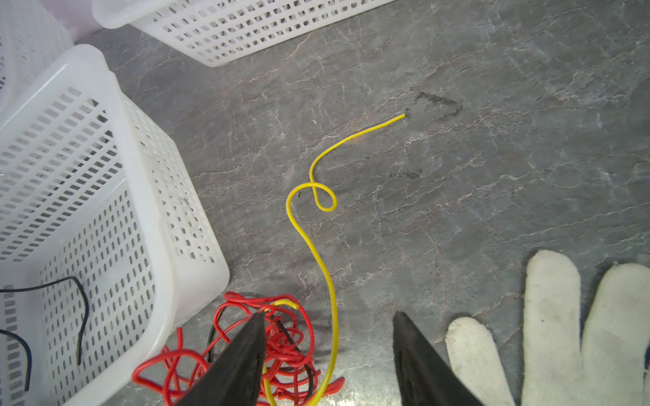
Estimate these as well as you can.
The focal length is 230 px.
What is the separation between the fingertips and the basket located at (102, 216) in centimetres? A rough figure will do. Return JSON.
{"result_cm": 35}
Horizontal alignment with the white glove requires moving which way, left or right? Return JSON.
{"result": "right"}
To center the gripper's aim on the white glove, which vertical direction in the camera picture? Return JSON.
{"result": "down"}
